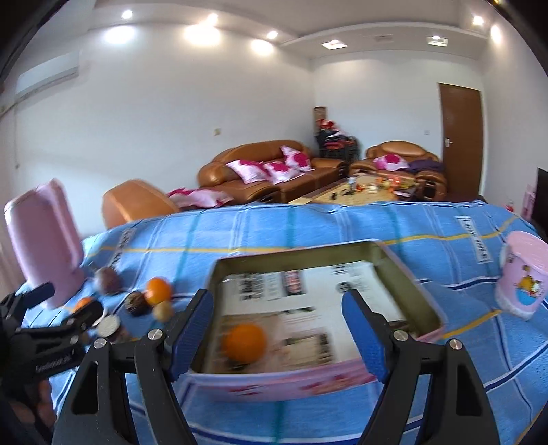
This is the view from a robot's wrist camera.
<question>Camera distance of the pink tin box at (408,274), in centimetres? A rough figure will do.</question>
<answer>17 centimetres</answer>
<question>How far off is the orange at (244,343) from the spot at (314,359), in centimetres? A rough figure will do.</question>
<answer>6 centimetres</answer>
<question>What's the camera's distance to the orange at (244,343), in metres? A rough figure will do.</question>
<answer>0.15 metres</answer>
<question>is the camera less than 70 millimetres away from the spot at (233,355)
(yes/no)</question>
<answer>no</answer>
